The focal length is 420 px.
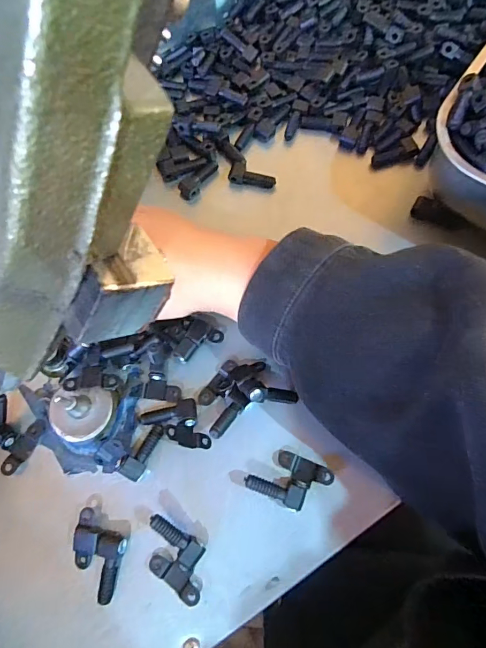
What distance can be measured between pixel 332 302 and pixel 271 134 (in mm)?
185

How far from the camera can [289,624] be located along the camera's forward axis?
0.341 metres

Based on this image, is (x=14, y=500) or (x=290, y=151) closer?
(x=14, y=500)

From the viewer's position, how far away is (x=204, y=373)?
28.5 centimetres

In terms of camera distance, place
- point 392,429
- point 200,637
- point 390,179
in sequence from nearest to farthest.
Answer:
point 392,429 < point 200,637 < point 390,179

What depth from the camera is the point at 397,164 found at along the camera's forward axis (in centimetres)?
33.1

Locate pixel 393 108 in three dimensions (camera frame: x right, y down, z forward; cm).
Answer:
(11.7, -16.6, 32.9)

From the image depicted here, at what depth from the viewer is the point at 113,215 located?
3.24 inches

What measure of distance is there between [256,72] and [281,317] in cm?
23.9

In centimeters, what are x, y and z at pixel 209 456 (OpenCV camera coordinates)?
(-2.1, 8.3, 26.6)

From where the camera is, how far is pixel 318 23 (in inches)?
14.16

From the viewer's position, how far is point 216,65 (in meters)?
0.357

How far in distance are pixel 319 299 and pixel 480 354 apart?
7.9 cm

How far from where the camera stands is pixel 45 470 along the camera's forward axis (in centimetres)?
27.1

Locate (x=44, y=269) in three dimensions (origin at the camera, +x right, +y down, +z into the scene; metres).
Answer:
(-0.039, -0.011, 0.083)

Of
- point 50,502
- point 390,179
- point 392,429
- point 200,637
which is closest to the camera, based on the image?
point 392,429

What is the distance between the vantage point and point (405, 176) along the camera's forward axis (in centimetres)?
32.7

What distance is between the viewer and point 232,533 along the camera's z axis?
0.831 ft

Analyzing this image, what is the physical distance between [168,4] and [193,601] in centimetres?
26.9

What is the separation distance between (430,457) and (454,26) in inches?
13.37

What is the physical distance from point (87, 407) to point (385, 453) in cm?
17.6

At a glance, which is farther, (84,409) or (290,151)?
(290,151)

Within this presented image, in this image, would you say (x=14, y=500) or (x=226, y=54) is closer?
(x=14, y=500)
